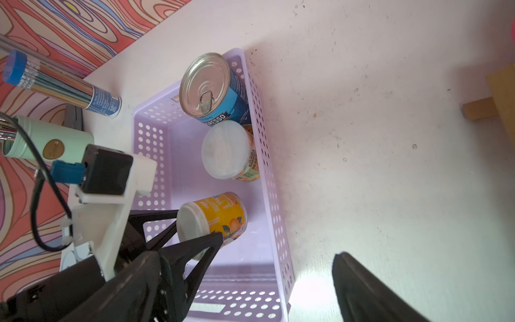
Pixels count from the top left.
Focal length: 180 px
Q1. I need the approach-axis distance from the fingertips to the white plastic lid at pixel (192, 222). In cm, please.
A1. Approx. 10.2 centimeters

Q2. To grab the white plastic lid at pixel (192, 222), do I steer left or right?
A2. Left

Q3. how far sideways is the frosted white lid at pixel (225, 149) from the tool tip
In cm, please.
A3. Left 3.3 centimeters

